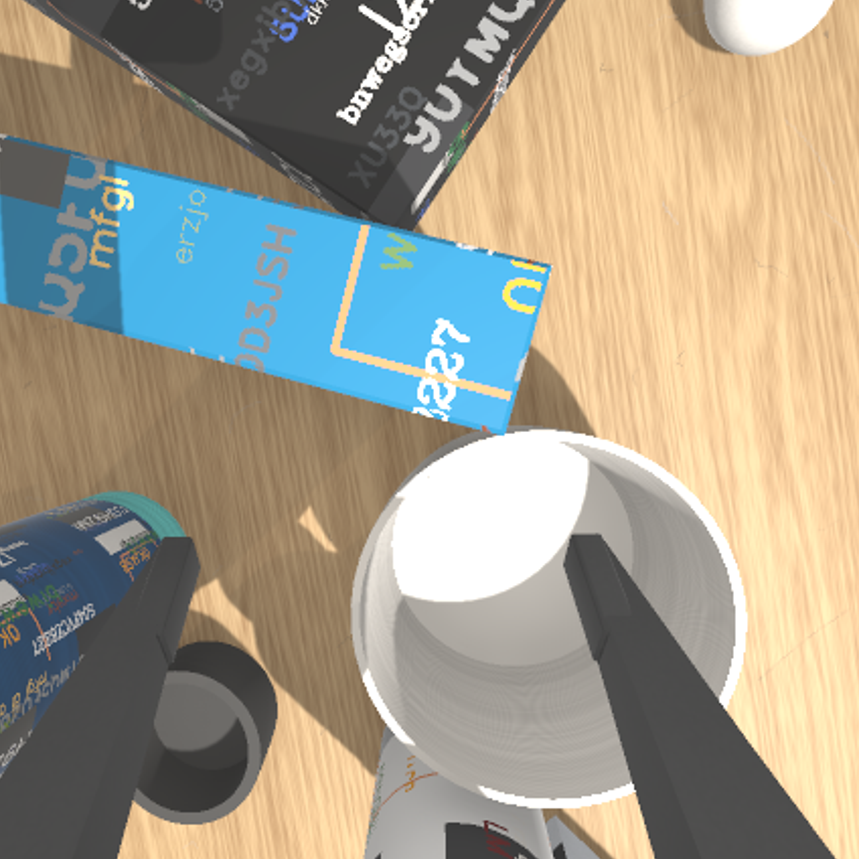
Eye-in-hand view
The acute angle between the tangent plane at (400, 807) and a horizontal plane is 90°.
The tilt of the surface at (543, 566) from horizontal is 0°.
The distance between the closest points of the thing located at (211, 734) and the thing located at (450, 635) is 4.8 cm.
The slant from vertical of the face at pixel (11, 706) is 0°.
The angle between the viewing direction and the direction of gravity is 5°.
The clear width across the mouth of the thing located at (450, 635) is 7.8 cm.
